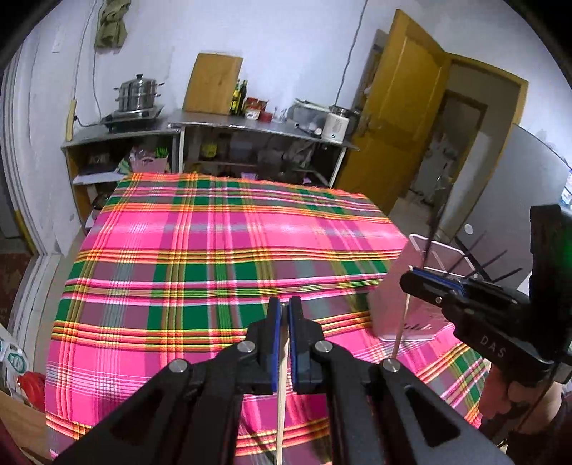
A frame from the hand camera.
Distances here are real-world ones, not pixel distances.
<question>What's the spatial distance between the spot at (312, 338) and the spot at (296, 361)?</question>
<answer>1.5 cm</answer>
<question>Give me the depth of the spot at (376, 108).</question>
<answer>123.3 cm</answer>
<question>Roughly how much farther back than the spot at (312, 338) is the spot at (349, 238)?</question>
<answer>39.6 cm</answer>
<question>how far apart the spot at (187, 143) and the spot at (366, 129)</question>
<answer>123.1 cm</answer>
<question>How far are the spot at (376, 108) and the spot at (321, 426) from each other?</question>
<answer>169.1 cm</answer>
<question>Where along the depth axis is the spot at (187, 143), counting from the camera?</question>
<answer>122.9 cm</answer>
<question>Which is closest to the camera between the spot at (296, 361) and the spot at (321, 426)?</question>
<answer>the spot at (296, 361)</answer>
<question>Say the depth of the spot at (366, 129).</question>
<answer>133.3 cm</answer>
